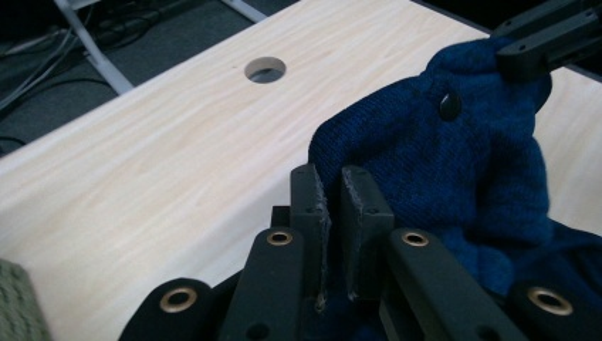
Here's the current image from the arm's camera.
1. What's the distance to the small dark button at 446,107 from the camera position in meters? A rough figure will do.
0.13
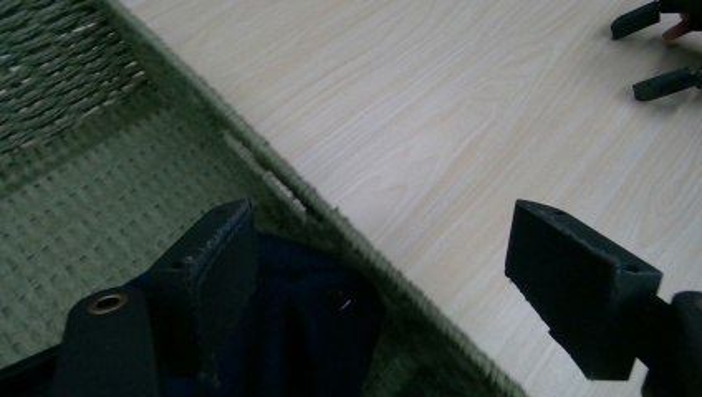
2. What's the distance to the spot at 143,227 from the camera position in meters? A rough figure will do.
0.27
